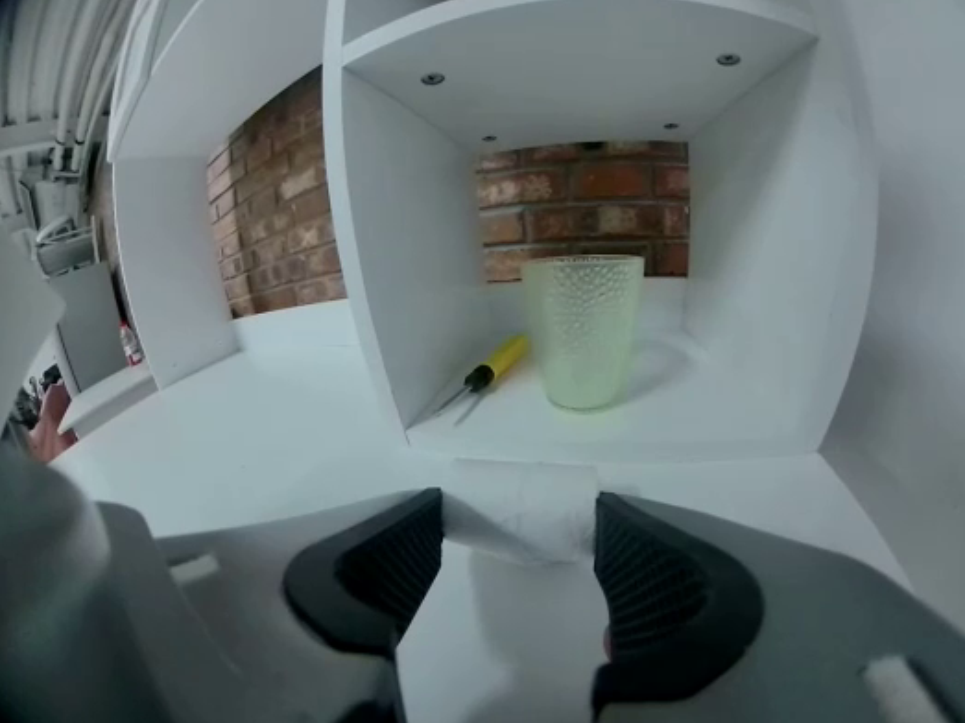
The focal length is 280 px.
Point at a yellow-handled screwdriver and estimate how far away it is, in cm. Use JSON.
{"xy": [513, 347], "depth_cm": 27.9}
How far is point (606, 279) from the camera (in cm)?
14.9
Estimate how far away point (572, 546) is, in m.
0.09
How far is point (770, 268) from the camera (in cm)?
15.5
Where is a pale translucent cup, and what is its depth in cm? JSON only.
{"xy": [583, 299], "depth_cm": 15.5}
